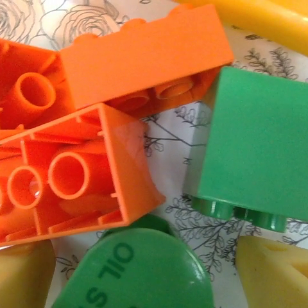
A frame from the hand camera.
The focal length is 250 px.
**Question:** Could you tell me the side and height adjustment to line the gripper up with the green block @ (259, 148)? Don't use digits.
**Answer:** right by three centimetres, up by four centimetres

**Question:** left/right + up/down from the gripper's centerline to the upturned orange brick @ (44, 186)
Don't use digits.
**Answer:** left by three centimetres, up by three centimetres

